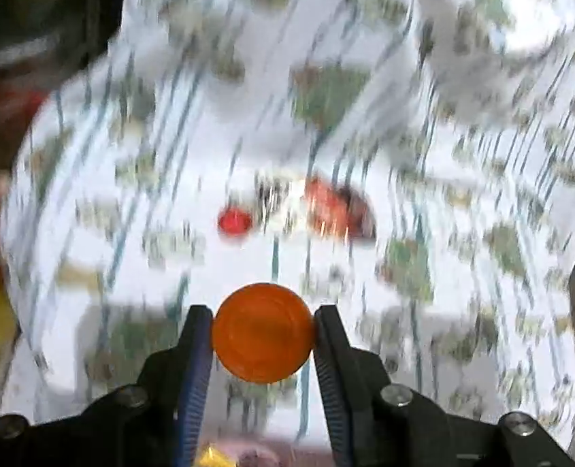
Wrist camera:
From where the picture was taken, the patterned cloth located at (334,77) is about 321 millimetres away.
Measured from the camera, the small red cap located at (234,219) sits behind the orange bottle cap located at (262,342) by 238 millimetres.
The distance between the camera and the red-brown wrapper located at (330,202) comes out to 380 millimetres.
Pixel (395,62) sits 318 millimetres from the camera.
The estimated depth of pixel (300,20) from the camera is 282 millimetres.
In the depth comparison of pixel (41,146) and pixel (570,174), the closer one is pixel (41,146).
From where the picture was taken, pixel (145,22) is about 414 millimetres away.
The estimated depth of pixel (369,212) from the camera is 410 millimetres.
